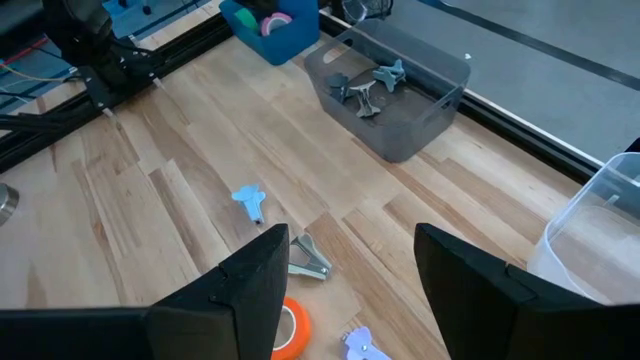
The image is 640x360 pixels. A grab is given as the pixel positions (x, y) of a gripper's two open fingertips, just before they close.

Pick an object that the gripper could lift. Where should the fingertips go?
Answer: [[306, 226], [320, 296]]

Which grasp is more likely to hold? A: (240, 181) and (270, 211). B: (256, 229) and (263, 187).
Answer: B

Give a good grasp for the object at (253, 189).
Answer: [[229, 207], [272, 208]]

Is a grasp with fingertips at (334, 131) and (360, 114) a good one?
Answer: Yes

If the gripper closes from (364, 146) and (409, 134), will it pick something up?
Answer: No

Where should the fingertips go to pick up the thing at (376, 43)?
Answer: [[323, 114], [374, 91]]

